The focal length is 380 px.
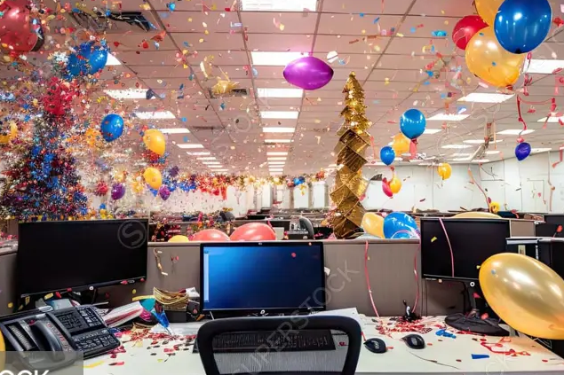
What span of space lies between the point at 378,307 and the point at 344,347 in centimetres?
103

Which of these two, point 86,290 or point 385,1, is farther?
point 385,1

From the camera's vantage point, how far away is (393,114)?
703 centimetres

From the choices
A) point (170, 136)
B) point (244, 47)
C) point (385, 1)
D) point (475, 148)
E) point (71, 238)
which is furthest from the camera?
point (475, 148)

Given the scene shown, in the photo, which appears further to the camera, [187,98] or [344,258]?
[187,98]

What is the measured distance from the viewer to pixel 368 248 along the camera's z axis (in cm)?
207

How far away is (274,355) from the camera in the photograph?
1144 millimetres

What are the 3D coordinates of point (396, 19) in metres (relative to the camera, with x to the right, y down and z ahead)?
(1.04, -1.53, 3.43)

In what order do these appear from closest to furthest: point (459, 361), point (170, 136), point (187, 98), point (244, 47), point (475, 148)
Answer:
point (459, 361) < point (244, 47) < point (187, 98) < point (170, 136) < point (475, 148)

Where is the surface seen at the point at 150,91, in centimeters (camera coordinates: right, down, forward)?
(-184, -134, 522)

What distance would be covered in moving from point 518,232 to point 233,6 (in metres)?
3.49

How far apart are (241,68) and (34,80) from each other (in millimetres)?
2258

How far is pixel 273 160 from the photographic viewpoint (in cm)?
1369

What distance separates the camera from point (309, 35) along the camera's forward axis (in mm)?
3784

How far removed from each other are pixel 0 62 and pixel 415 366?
465cm

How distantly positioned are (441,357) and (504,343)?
393 millimetres

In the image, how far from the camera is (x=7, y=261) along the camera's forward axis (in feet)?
5.43

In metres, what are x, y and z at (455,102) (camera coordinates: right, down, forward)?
(2.83, -1.39, 6.19)

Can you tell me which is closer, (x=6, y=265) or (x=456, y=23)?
(x=6, y=265)

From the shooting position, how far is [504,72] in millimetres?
2746

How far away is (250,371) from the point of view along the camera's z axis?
1.07 metres

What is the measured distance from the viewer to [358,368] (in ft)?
4.48

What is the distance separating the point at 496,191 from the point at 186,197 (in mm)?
13368
